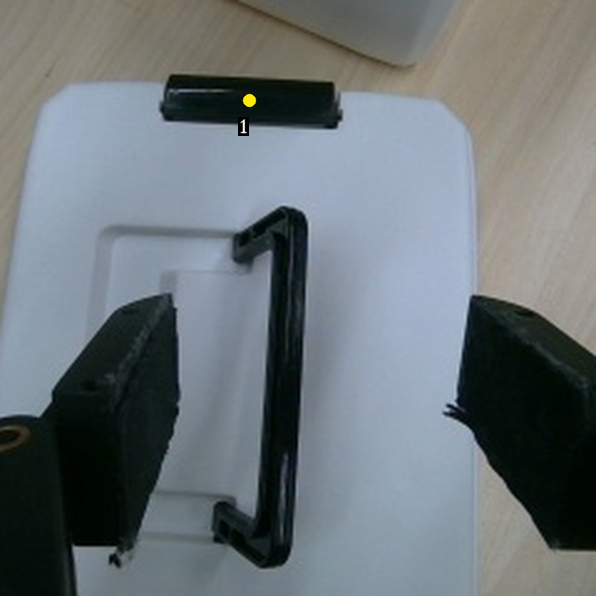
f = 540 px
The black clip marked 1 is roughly 1.8cm across.
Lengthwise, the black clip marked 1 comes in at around 6.8cm.
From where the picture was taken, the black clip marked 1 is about 20.8cm away.
